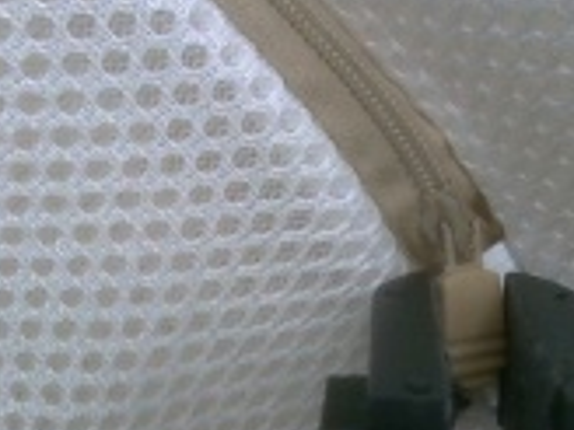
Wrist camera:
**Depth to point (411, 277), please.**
97 mm

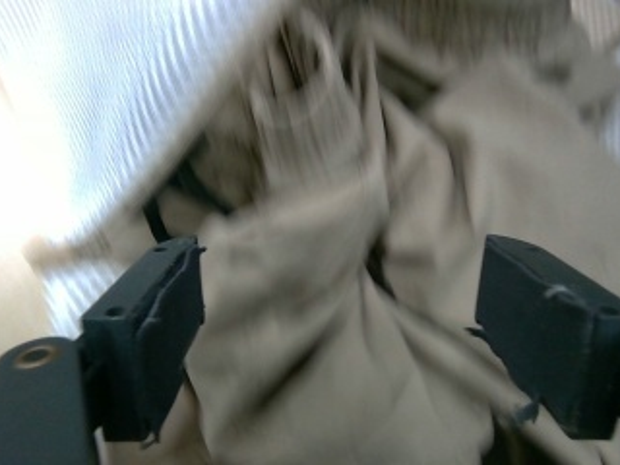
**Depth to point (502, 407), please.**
194 mm

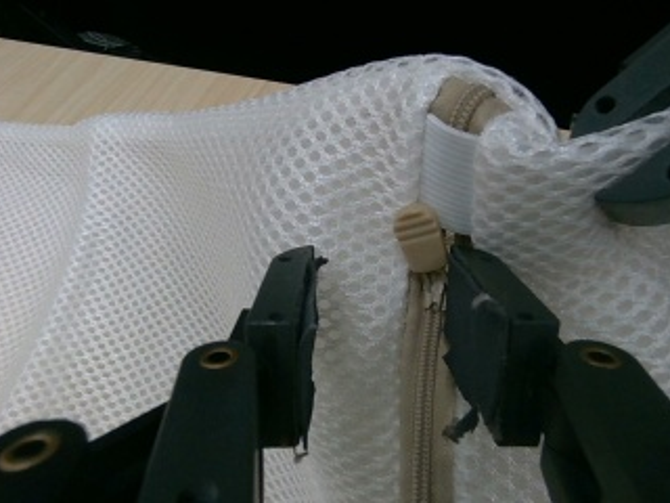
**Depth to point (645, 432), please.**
49 mm

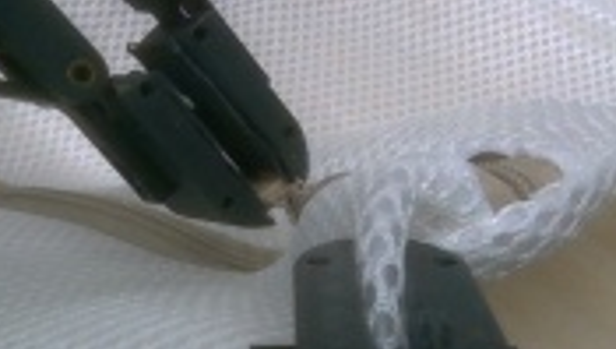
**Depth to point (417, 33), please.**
268 mm

